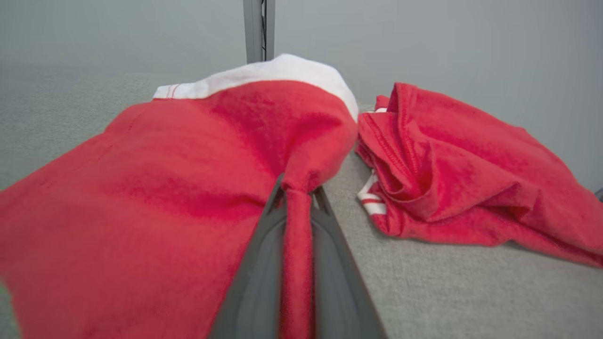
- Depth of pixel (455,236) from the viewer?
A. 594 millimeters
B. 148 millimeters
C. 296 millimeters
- B
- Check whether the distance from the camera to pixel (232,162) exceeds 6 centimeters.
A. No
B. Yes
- B
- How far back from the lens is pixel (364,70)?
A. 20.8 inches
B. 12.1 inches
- A
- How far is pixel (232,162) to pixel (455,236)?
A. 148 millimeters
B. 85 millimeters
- A
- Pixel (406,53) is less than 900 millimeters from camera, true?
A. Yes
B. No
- A
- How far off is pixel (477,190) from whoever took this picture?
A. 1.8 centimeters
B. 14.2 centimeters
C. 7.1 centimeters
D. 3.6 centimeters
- B
